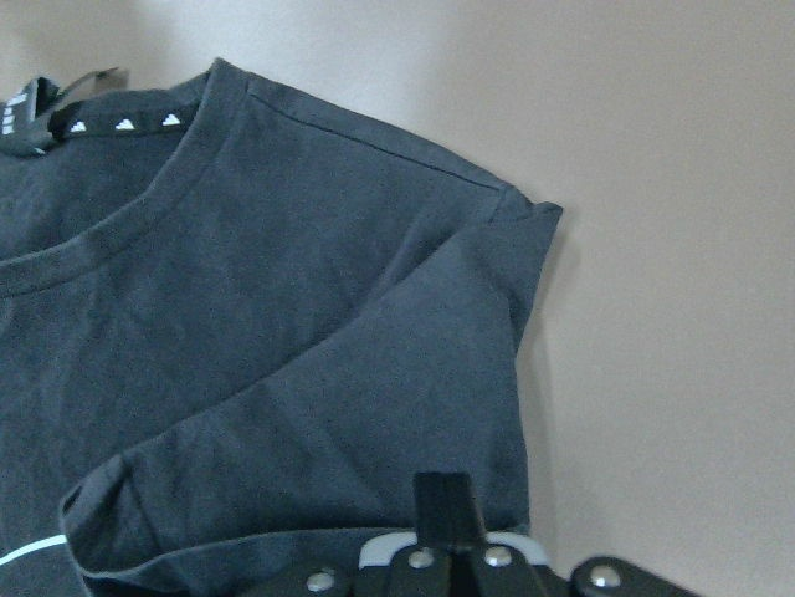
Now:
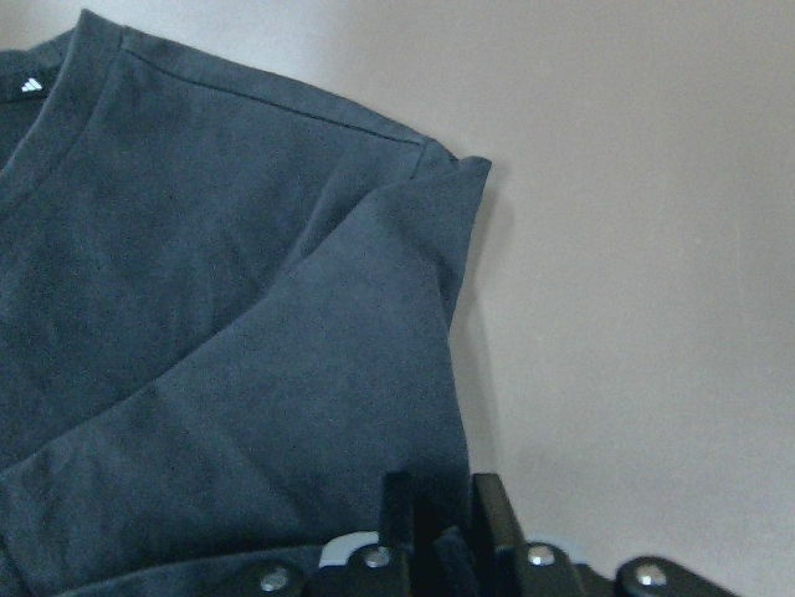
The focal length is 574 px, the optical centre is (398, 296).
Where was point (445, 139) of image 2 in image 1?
[523, 185]
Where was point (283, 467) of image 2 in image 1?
[368, 460]
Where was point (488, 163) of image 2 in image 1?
[560, 209]
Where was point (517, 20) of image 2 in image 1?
[594, 77]
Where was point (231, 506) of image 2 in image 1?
[322, 490]
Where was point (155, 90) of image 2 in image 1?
[274, 129]
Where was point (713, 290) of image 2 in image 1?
[761, 336]
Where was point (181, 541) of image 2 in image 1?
[280, 515]
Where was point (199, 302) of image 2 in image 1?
[302, 315]
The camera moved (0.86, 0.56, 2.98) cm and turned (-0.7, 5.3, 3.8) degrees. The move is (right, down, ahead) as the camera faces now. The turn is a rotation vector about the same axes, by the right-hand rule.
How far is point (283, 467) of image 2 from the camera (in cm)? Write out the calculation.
Same point in image 1: (368, 460)
Lens distortion: small
Corrected for the turn = (368, 460) rotated by (0.7, -5.3, -3.8) degrees = (325, 457)
Parallax in x = 325 − 283 = 42 px
Pixels from centre = 325 − 398 = -73 px
Depth = (focal length × move right − pixels from centre × move ahead) / parallax = (574 × 0.86 − (-73) × 2.98) / 42 = (493.64 − (-217.54)) / 42 = 711.18 / 42 = 16.9 cm
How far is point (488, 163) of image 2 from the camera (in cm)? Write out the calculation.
Same point in image 1: (560, 209)
Lens distortion: small
Corrected for the turn = (560, 209) rotated by (0.7, -5.3, -3.8) degrees = (498, 195)
Parallax in y = 195 − 163 = 32 px
Pixels from centre = 195 − 296 = -101 px
Depth = (focal length × move down − pixels from centre × move ahead) / parallax = (574 × 0.56 − (-101) × 2.98) / 32 = (321.44 − (-300.98)) / 32 = 622.42 / 32 = 19.5 cm
